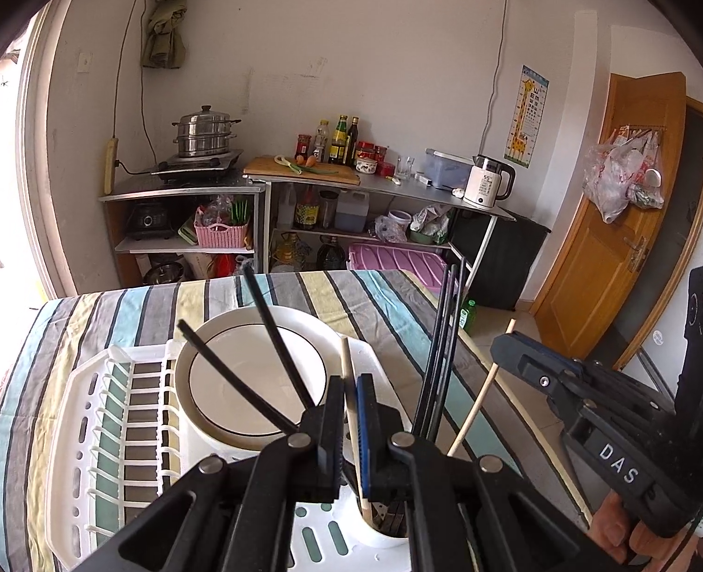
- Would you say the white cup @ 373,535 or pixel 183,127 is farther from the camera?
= pixel 183,127
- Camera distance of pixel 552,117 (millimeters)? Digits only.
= 1296
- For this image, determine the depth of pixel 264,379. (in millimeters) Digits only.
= 240
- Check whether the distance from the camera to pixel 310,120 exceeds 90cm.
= Yes
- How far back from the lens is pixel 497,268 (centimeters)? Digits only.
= 166.9
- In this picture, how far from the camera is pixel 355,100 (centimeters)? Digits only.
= 121.0
